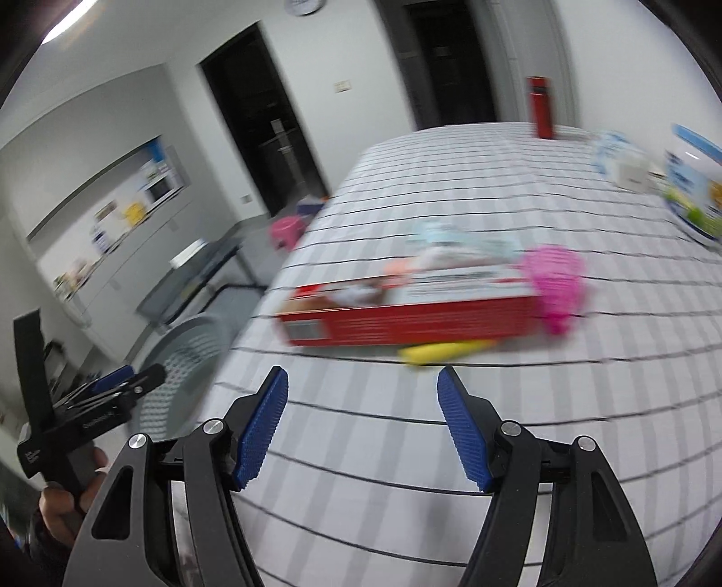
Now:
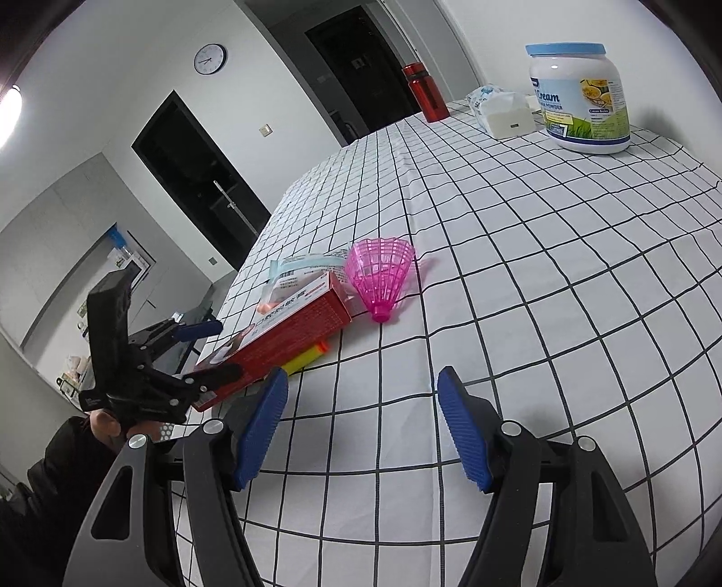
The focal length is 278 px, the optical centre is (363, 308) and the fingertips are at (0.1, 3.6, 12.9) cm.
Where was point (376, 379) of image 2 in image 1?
[551, 394]
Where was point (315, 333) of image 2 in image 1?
[498, 328]
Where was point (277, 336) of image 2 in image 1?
[449, 313]
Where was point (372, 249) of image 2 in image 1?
[559, 257]
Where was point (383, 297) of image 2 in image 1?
[566, 311]
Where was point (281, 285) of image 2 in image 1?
[446, 254]
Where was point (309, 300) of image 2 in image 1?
[513, 292]
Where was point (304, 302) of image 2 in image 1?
[507, 294]
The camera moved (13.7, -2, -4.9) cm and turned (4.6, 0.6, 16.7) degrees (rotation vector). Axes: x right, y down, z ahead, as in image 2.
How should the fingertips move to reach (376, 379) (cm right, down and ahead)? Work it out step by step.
Same point in image 1: (551, 394)
Lens distortion: too large to triangulate
Estimated depth: about 19.8 cm
Right of the camera = (x - centre x) * depth / focal length = (376 - 363) * 19.8 / 278 = 0.9 cm
Down from the camera = (y - centre y) * depth / focal length = (379 - 308) * 19.8 / 278 = 5.1 cm
Offset = (right, down, depth) - fingertips = (0.9, 5.1, 19.8) - (0.1, 3.6, 12.9) = (0.8, 1.5, 6.9) cm
Between the fingers? no
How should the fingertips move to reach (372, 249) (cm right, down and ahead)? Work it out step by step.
Same point in image 1: (559, 257)
Lens distortion: too large to triangulate
Estimated depth: about 23.7 cm
Right of the camera = (x - centre x) * depth / focal length = (372 - 363) * 23.7 / 278 = 0.8 cm
Down from the camera = (y - centre y) * depth / focal length = (249 - 308) * 23.7 / 278 = -5.0 cm
Offset = (right, down, depth) - fingertips = (0.8, -5.0, 23.7) - (0.1, 3.6, 12.9) = (0.7, -8.6, 10.8) cm
Between the fingers? no
